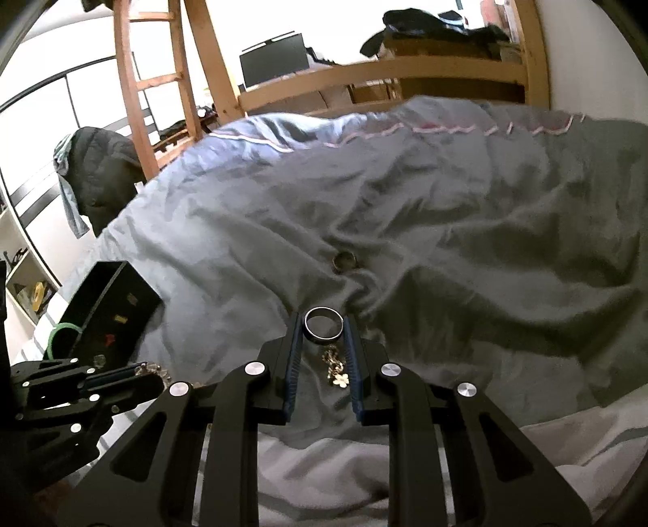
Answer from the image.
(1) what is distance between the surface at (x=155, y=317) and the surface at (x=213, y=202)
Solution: 201 millimetres
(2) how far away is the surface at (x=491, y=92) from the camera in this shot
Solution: 561 millimetres
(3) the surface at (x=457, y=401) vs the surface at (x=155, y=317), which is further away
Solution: the surface at (x=155, y=317)
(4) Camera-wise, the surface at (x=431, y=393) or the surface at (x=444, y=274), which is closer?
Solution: the surface at (x=431, y=393)
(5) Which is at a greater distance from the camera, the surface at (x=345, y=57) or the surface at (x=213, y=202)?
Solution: the surface at (x=345, y=57)
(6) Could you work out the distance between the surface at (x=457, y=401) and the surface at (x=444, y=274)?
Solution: 103 millimetres
